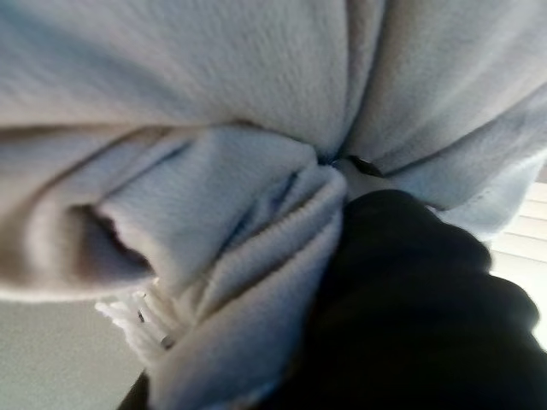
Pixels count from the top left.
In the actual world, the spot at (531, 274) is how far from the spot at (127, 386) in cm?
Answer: 178.3
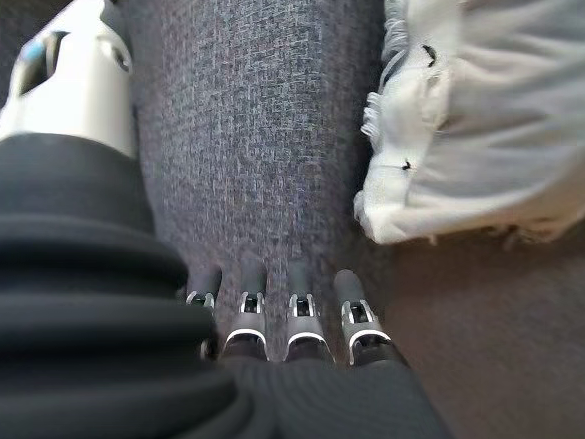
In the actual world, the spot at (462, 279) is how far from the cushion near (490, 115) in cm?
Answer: 41.0
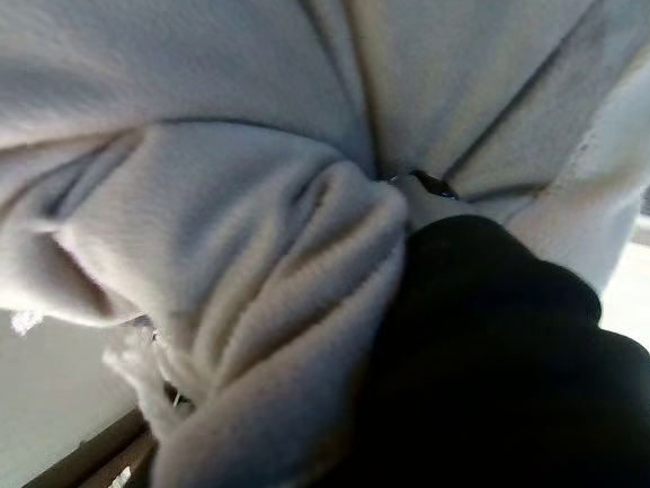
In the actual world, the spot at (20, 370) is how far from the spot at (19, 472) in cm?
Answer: 31.0
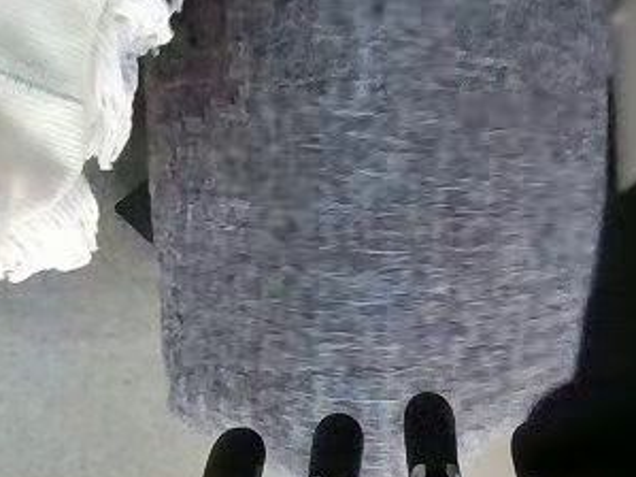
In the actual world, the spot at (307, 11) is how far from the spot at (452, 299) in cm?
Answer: 12.4
